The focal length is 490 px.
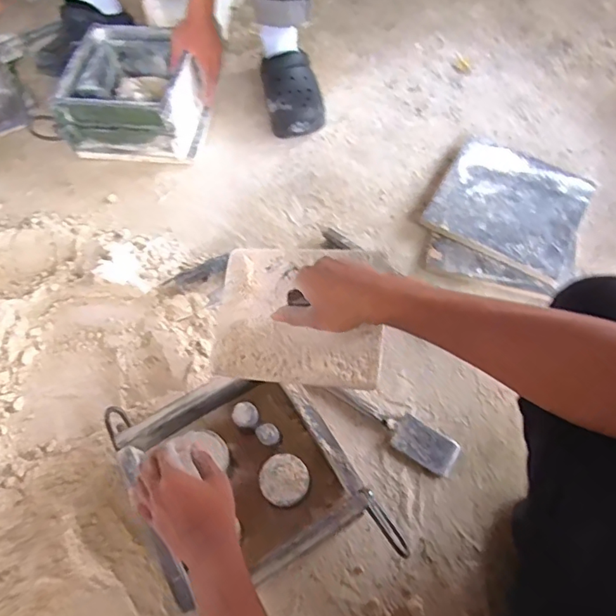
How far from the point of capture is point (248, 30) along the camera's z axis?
1.142 m

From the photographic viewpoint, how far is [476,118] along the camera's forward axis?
1000 mm

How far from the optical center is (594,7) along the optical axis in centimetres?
115.3

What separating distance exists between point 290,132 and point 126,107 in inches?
11.54

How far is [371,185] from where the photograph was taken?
92.7 centimetres

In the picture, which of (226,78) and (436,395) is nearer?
(436,395)

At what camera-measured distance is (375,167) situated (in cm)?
94.5

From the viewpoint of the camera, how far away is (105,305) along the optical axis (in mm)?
811

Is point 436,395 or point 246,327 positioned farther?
point 436,395

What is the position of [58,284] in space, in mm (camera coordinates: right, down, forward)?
(-423, -40, 829)

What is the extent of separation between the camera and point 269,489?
589mm

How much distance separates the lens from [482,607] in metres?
0.624

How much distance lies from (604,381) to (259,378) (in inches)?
13.80

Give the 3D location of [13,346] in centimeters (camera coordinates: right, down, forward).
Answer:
(-47.3, 6.2, 78.5)

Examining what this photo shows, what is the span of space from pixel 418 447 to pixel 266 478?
241 mm

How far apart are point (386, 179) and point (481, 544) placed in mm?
634

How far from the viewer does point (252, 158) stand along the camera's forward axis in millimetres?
956

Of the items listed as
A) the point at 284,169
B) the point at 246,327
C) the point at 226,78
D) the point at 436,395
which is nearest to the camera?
the point at 246,327

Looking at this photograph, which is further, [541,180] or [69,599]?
[541,180]

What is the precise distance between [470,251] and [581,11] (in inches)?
30.14

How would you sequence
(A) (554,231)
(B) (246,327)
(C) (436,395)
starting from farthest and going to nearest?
(A) (554,231) → (C) (436,395) → (B) (246,327)

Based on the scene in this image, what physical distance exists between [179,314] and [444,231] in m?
0.473

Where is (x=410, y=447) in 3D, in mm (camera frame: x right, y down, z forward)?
(149, 202, 710)
